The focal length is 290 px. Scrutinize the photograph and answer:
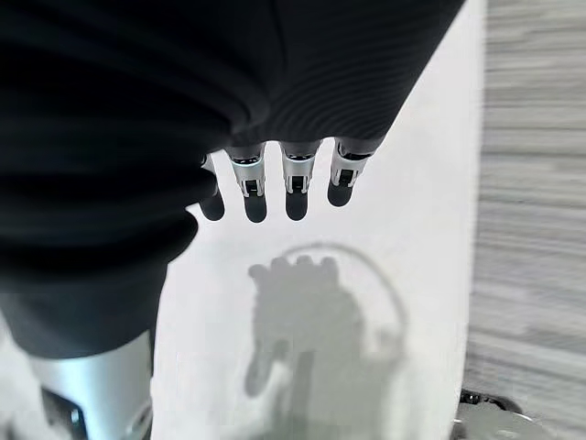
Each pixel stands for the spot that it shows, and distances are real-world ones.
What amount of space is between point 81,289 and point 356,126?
0.265 feet

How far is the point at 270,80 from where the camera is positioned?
0.061 m

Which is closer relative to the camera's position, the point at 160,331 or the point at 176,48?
the point at 176,48

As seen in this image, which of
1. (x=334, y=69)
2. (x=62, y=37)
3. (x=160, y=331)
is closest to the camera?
(x=62, y=37)

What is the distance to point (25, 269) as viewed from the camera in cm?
4.8

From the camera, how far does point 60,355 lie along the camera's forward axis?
0.196ft

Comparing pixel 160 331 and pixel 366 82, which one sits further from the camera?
pixel 160 331

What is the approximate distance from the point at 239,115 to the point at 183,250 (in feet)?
0.113

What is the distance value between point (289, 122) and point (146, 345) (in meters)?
0.069

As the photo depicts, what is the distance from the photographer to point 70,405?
0.066 meters

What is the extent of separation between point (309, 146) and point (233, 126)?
5.1 centimetres

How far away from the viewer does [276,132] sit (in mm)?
83

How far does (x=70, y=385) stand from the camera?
0.209 ft

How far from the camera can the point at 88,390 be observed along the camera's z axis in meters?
0.065

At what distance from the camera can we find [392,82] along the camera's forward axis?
68mm

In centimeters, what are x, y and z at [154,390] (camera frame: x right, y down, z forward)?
(-11.0, 13.7, 25.6)

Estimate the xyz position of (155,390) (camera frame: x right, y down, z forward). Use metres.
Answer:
(-0.109, 0.138, 0.255)

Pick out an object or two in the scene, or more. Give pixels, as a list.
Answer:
- bare sofa seat [367, 303]
